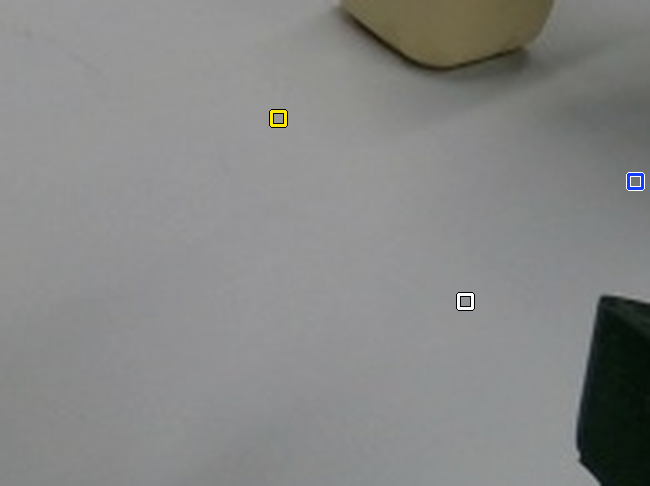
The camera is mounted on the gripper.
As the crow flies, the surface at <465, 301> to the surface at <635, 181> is 11.2 cm.
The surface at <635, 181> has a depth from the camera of 31.4 cm.
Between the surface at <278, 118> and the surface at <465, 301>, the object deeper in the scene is the surface at <278, 118>.
